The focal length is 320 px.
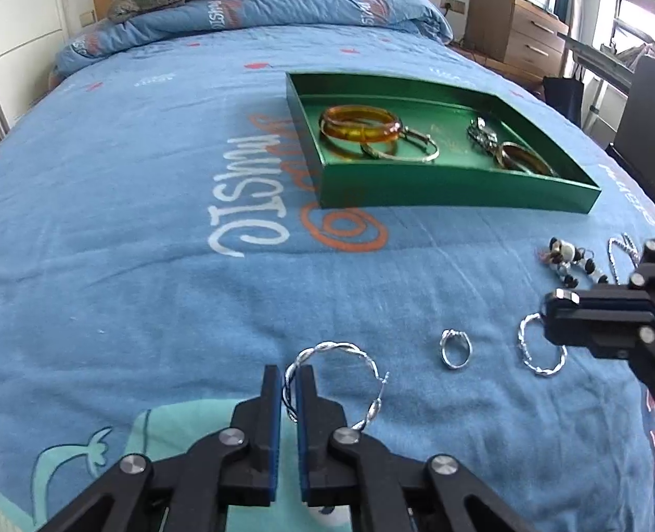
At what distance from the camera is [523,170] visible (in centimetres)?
25.7

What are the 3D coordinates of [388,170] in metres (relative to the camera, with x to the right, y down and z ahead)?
(0.039, -0.060, 0.193)

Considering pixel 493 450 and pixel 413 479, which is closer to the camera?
pixel 413 479

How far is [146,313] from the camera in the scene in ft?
0.49

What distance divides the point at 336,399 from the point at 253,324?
2.15 inches

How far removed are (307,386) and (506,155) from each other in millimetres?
295

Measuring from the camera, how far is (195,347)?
0.464ft

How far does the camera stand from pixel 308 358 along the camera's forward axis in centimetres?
14.5

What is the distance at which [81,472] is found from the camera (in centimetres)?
9.3

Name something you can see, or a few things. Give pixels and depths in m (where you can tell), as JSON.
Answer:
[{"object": "beaded trinket", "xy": [566, 256]}, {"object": "green rectangular tray", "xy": [449, 192], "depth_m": 0.213}, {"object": "blue bedspread", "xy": [137, 250], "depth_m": 0.176}, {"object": "setting", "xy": [455, 349], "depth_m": 0.153}]

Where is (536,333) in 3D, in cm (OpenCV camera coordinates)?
(12.8, 3.7, 16.1)

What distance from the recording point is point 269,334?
0.492 ft

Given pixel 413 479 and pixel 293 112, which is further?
pixel 293 112

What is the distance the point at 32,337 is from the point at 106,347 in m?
0.07

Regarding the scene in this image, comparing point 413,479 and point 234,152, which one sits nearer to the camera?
point 413,479

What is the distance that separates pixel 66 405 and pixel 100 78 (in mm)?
798

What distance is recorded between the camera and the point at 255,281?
0.551ft

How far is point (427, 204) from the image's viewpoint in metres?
0.22
